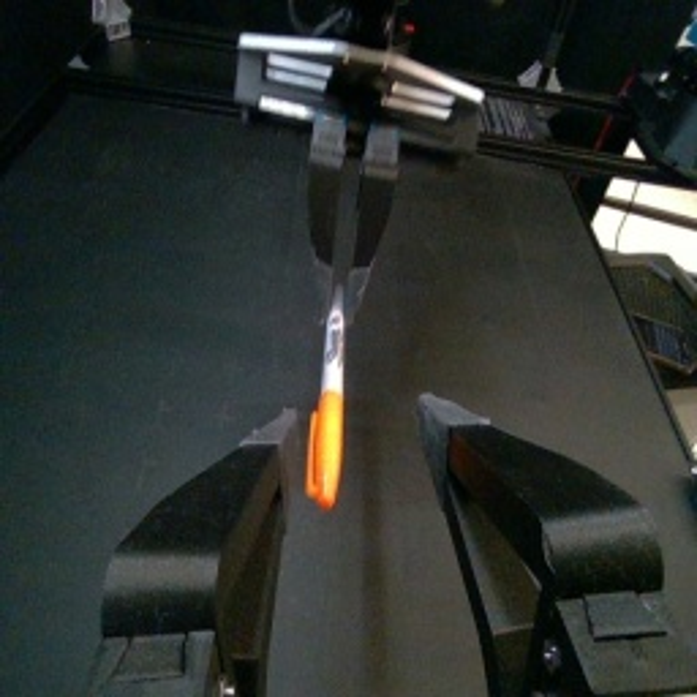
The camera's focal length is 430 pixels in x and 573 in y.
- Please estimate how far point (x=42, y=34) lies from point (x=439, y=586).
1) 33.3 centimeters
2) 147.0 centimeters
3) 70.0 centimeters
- 3) 70.0 centimeters
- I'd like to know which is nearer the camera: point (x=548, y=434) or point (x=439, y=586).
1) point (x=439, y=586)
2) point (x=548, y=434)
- 1) point (x=439, y=586)
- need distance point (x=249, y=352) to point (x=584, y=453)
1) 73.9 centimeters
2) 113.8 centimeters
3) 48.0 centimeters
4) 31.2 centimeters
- 4) 31.2 centimeters
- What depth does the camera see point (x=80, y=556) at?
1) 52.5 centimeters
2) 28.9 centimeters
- 2) 28.9 centimeters
